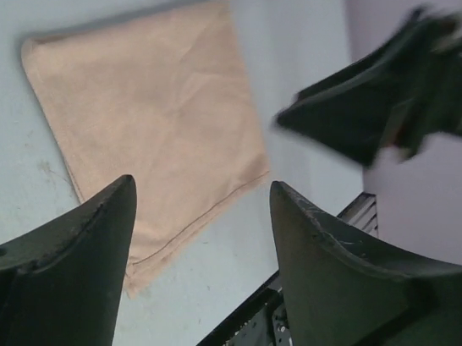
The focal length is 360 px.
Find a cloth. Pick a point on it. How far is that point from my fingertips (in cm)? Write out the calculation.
Where the fingertips would meet: at (201, 188), depth ≈ 14.9 cm
Cloth: at (139, 81), depth ≈ 36.7 cm
Forward = object depth − fingertip depth = 36.7 − 14.9 = 21.8 cm
Right of the fingertips ≈ -6.5 cm
Down from the fingertips ≈ -8.1 cm
Straight-line distance = √(forward² + right² + down²) = √(21.8² + (-6.5)² + (-8.1)²) = 24.1 cm
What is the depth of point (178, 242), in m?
0.410
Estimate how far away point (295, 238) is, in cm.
10.7
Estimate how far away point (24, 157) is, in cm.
29.4
